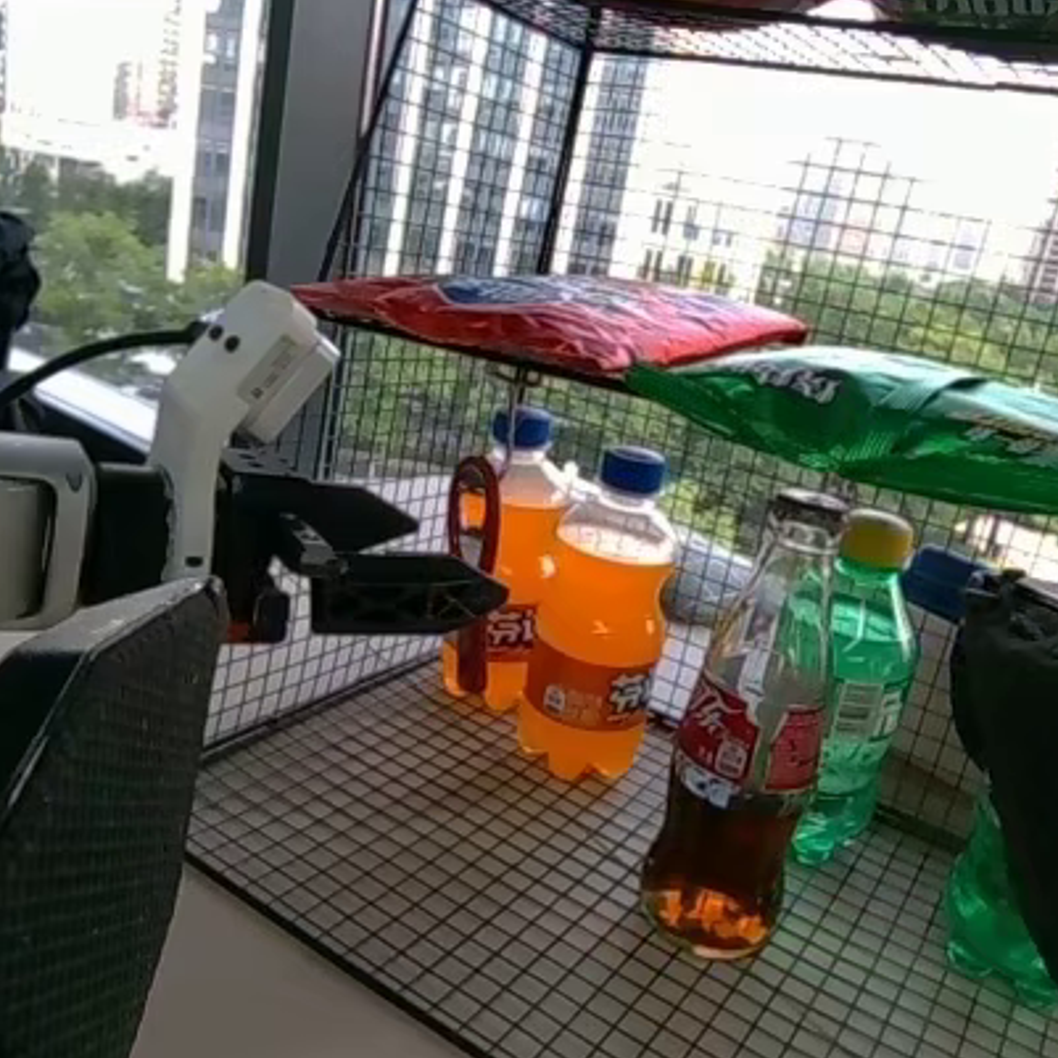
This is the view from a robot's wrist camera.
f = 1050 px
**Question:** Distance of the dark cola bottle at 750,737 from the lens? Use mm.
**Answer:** about 368 mm

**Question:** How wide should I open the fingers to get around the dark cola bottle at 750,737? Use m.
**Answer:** about 0.049 m

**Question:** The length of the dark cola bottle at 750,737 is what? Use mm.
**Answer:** about 164 mm

